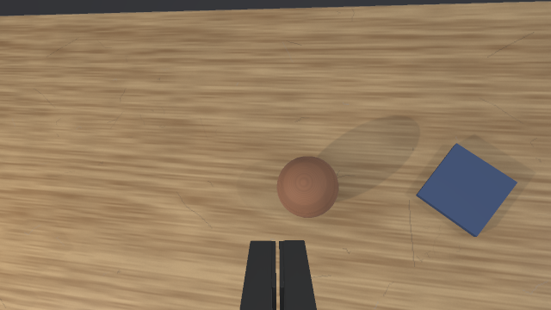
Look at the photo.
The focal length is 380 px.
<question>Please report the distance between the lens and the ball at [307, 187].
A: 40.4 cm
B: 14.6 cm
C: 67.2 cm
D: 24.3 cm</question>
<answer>D</answer>
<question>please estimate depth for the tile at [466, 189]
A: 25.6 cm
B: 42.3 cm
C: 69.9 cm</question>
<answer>A</answer>
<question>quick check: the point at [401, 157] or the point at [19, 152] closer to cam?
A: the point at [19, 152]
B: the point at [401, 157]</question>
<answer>B</answer>
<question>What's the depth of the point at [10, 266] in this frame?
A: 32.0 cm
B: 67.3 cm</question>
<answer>A</answer>
